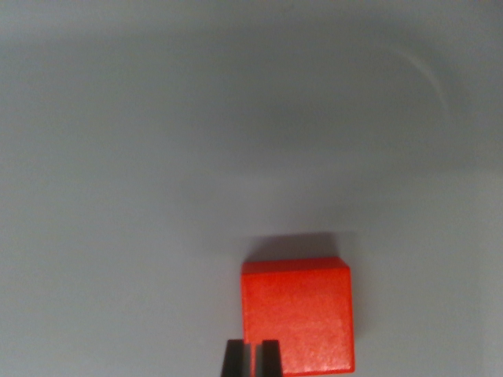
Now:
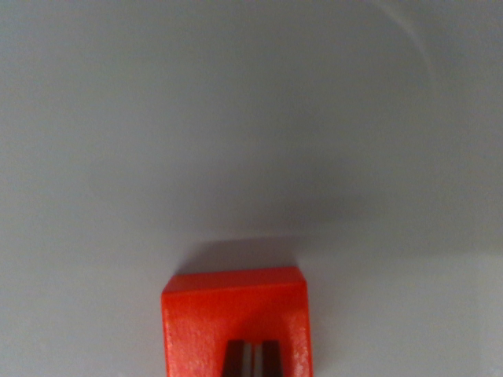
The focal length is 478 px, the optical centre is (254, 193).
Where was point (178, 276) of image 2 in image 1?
[248, 262]
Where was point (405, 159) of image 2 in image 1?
[425, 173]
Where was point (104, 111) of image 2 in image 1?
[194, 136]
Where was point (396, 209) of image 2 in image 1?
[417, 212]
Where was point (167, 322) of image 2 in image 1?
[244, 296]
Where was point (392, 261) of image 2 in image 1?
[414, 253]
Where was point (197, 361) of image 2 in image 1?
[267, 325]
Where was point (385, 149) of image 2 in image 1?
[409, 166]
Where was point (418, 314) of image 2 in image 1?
[434, 295]
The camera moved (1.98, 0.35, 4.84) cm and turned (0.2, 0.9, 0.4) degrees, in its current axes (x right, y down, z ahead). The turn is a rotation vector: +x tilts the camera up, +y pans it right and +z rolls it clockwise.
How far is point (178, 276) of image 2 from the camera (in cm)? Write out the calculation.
In image 1: (248, 262)
Lens distortion: small
Without the rotation = (248, 262) rotated by (-0.2, -0.9, -0.4) degrees = (241, 264)
Disparity in x = 241 − 178 = 63 px
Pixels from centre = 241 − 254 = -13 px
Depth = (focal length × move right − pixels from centre × move ahead) / disparity = (478 × 1.98 − (-13) × 4.84) / 63 = (946.44 − (-62.92)) / 63 = 1009.36 / 63 = 16.0 cm
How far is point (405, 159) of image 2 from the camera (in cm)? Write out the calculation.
In image 1: (425, 173)
Lens distortion: small
Without the rotation = (425, 173) rotated by (-0.2, -0.9, -0.4) degrees = (416, 174)
Disparity in y = 174 − 159 = 15 px
Pixels from centre = 174 − 193 = -19 px
Depth = (focal length × move down − pixels from centre × move ahead) / disparity = (478 × 0.35 − (-19) × 4.84) / 15 = (167.3 − (-91.96)) / 15 = 259.26 / 15 = 17.3 cm
